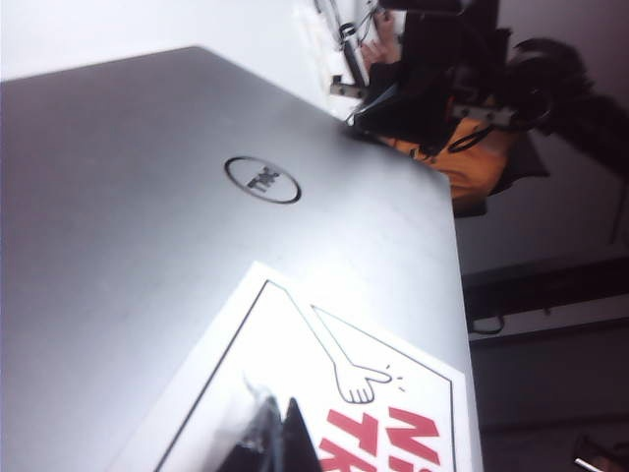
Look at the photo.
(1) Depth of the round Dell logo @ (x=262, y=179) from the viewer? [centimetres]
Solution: 24.0 cm.
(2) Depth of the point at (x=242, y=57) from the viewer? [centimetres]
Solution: 46.9 cm.
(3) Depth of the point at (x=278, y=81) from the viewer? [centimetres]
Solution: 54.6 cm.
